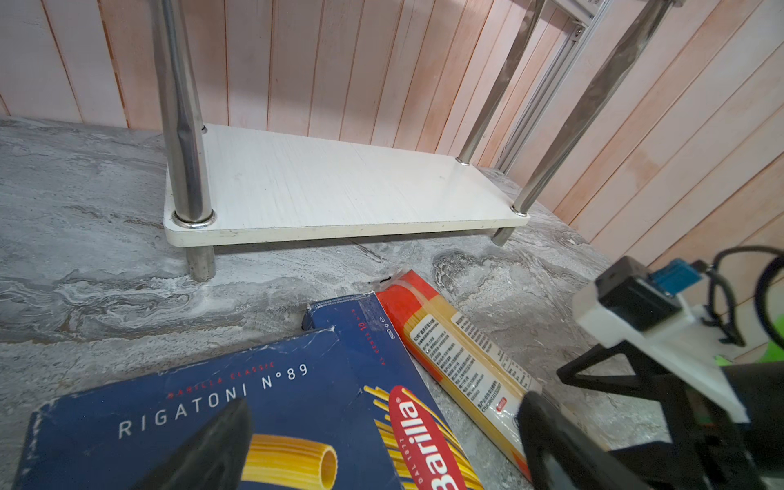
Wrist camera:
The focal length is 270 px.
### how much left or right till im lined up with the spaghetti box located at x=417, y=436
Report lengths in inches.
Right by 1.0 in.

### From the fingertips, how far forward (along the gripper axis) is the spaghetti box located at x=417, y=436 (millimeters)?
54 mm.

